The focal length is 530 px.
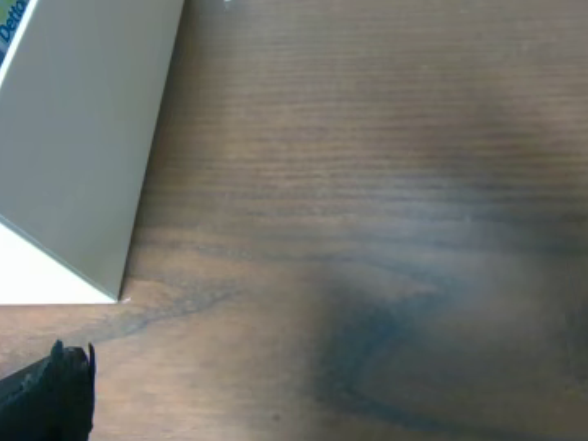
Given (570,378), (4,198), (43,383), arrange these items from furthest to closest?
(570,378), (4,198), (43,383)

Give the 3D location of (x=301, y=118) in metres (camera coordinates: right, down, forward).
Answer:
(0.004, -0.048, 0.246)

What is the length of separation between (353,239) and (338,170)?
0.110ft

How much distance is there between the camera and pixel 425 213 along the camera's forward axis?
21.5 cm

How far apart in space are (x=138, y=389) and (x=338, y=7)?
20.5cm

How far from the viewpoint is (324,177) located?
23.1cm

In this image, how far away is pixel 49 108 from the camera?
173 millimetres

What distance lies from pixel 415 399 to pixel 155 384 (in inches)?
3.73

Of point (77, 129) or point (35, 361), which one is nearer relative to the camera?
point (77, 129)

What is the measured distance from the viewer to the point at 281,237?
22.1 cm

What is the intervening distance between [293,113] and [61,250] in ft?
0.383

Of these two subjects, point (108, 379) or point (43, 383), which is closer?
point (43, 383)

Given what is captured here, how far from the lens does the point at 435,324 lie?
195 millimetres

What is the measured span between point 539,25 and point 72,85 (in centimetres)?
21.4

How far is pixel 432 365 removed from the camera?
0.621 ft

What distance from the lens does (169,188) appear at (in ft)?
0.788

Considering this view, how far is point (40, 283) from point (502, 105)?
20.3 centimetres

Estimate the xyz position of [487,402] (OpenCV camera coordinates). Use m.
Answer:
(0.068, 0.064, 0.180)

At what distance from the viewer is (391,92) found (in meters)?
0.245

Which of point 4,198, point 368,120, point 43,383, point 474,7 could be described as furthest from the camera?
point 474,7

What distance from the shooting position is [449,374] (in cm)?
18.7

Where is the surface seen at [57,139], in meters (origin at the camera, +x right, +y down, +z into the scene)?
(-0.075, -0.026, 0.178)

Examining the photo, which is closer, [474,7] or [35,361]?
[35,361]
